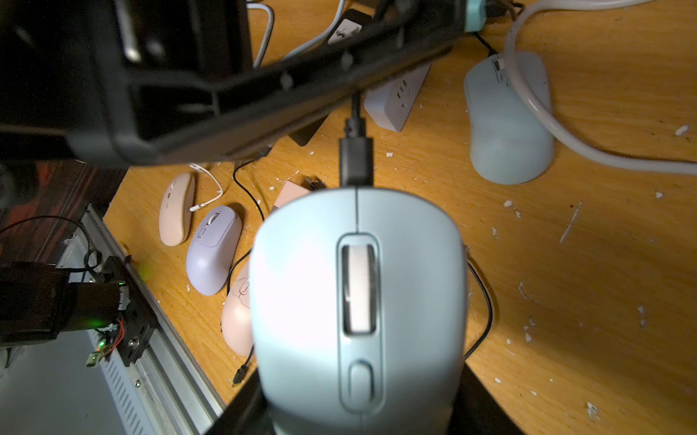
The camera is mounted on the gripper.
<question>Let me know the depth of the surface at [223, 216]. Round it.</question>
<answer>The camera is 0.32 metres from the surface at [223, 216].</answer>
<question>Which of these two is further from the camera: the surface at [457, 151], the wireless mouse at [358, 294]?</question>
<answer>The surface at [457, 151] is further.</answer>
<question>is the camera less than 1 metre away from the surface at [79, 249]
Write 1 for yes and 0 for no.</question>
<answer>1</answer>
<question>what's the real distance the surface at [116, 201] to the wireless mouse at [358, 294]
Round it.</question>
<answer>About 0.67 metres.</answer>
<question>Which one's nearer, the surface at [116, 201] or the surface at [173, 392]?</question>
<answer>That would be the surface at [173, 392].</answer>
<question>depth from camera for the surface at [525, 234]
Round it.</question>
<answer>Somewhere near 0.19 metres.</answer>
